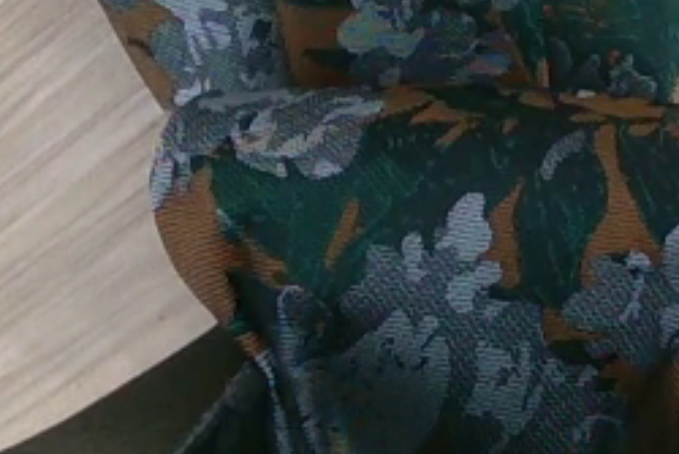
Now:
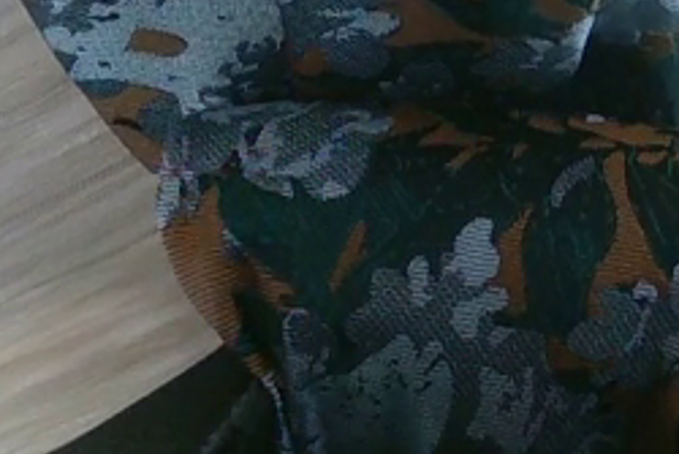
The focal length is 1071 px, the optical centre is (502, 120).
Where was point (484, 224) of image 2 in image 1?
moved
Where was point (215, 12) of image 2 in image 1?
moved
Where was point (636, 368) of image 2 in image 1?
on the gripper
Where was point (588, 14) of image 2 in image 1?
moved
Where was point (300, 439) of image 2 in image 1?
on the gripper
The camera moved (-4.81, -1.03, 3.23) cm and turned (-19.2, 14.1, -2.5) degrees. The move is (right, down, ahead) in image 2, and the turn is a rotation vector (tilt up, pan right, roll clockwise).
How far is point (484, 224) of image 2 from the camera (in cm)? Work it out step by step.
Match in image 1: it moved, so can't triangulate
Depth ≈ 9.8 cm
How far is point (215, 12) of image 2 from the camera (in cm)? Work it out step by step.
Match in image 1: it moved, so can't triangulate
Depth ≈ 10.3 cm
